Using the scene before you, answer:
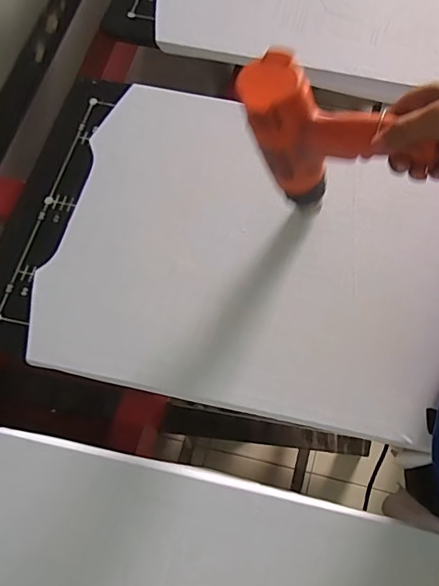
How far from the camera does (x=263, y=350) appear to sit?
56.2 cm

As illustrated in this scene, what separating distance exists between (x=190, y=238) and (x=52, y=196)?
0.206 metres

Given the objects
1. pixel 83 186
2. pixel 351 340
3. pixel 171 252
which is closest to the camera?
pixel 351 340

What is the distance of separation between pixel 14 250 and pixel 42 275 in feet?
0.189

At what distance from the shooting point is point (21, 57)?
92.9 cm

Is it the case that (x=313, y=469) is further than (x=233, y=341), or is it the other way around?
(x=313, y=469)

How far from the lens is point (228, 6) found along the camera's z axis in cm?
70.6

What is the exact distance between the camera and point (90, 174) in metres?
0.686

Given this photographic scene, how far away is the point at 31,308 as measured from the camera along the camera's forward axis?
63.9cm

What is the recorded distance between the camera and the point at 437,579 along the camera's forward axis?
0.458m

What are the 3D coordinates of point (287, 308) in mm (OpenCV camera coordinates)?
(90, 18, 569)

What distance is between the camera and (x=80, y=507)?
0.556 meters

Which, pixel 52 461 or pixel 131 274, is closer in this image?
pixel 52 461

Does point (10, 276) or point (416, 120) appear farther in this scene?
point (10, 276)

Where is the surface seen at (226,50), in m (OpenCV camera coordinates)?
(0.018, -0.369, 0.693)

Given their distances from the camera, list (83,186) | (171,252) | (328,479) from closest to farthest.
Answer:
(171,252) < (83,186) < (328,479)

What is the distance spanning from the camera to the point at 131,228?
26.11 inches

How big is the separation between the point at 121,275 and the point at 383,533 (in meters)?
0.440

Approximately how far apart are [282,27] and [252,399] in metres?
0.551

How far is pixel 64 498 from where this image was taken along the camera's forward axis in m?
0.562

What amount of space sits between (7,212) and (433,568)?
0.688 m

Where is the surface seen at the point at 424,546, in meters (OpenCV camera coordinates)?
(0.217, 0.266, 0.459)

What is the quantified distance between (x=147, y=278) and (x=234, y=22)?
417 millimetres
